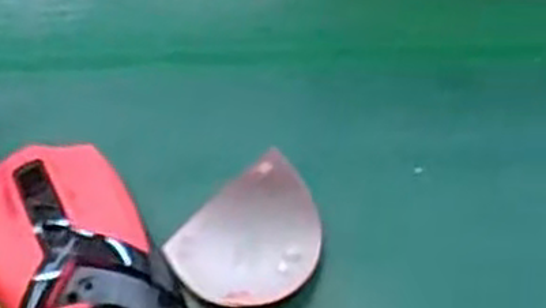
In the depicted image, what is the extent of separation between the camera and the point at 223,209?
41.5 centimetres

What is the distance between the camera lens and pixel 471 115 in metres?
0.442

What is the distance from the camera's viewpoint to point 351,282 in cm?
40.6

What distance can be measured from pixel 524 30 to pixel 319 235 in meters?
0.151

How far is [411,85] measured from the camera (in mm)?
456

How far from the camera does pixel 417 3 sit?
1.600 feet

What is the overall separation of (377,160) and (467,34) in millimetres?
85

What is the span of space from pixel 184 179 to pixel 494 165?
0.433ft

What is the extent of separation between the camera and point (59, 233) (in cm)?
39.3

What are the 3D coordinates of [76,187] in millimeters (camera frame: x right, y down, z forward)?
(-77, 13, 408)

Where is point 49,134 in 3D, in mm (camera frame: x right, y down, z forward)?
(-97, -9, 450)

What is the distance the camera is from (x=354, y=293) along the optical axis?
40.3cm

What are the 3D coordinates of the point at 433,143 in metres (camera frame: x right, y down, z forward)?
(0.070, -0.004, 0.436)

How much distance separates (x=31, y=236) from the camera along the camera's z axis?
39.3 centimetres

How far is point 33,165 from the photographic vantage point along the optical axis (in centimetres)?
42.2

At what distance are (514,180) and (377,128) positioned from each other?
0.064 metres

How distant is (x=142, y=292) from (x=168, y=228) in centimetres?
4.0

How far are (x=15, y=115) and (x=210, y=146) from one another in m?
0.088
